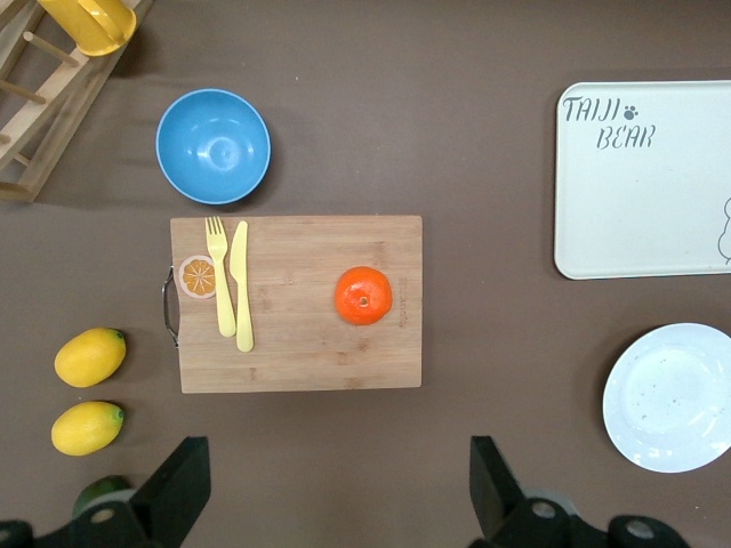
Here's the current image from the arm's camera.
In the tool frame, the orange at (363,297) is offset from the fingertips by 0.1 inches to the right, 0.3 inches up and 14.9 inches forward.
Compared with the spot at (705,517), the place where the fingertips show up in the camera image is higher.
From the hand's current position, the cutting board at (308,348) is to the left.
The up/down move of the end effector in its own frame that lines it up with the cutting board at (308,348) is 2.8 inches down.
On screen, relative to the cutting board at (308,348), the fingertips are lower.
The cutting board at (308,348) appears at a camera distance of 23.7 inches.
